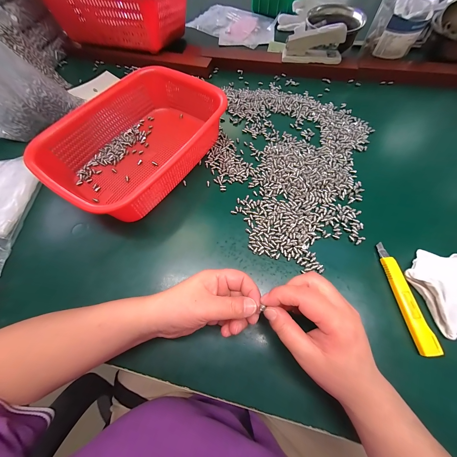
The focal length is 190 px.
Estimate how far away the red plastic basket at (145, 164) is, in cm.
32.5
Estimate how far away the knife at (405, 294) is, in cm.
24.7
